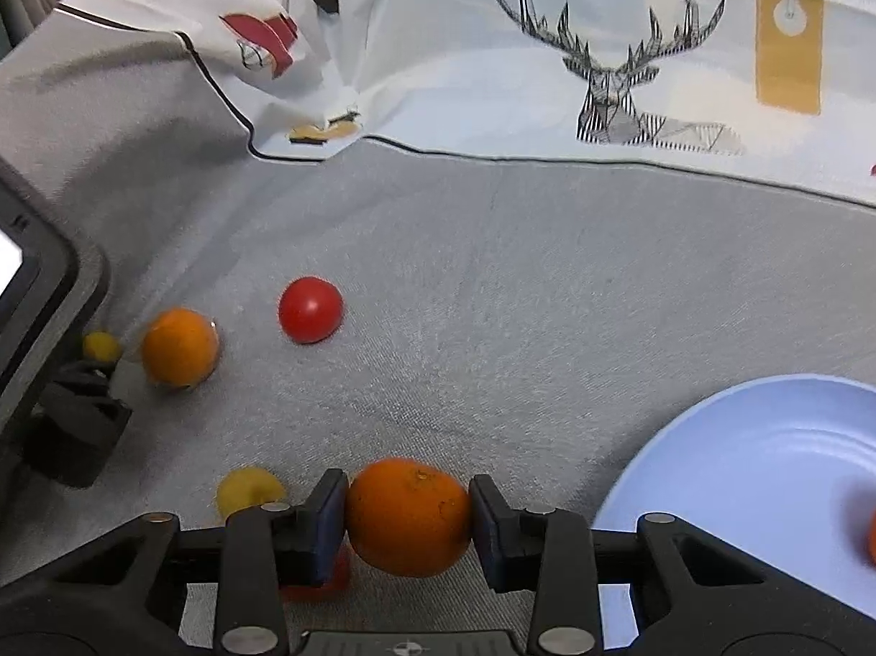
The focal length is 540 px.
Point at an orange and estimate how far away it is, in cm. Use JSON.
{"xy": [408, 514], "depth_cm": 12.2}
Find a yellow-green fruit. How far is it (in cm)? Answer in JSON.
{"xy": [244, 488], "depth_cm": 19.8}
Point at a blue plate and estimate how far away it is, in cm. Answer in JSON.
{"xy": [779, 465], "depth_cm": 17.6}
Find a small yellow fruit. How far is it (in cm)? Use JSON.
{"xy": [100, 345], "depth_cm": 28.3}
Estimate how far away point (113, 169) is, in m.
0.27
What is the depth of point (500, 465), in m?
0.21
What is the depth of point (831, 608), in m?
0.05
